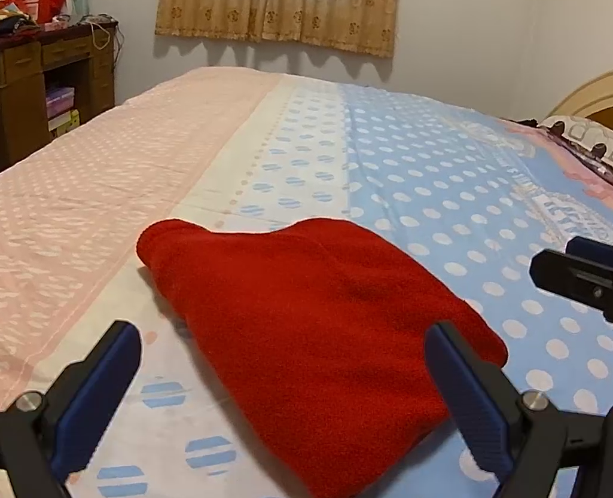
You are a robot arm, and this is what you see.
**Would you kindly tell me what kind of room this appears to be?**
It appears to be a bedroom.

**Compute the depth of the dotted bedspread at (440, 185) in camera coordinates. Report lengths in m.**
about 0.578 m

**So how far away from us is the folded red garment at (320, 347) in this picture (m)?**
about 0.184 m

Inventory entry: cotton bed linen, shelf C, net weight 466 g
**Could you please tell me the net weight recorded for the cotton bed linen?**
466 g

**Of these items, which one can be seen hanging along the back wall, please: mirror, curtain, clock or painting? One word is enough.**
Curtain

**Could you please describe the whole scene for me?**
A piece of red fabric lies on a bed covered with a pink, white and blue patterned sheet, with dark gripper fingers reaching in from the edges. Behind the bed, a patterned golden-beige curtain hangs against a pale wall. A dark wooden desk with things on it stands at the far left.

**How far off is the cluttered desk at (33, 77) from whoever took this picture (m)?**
about 1.215 m

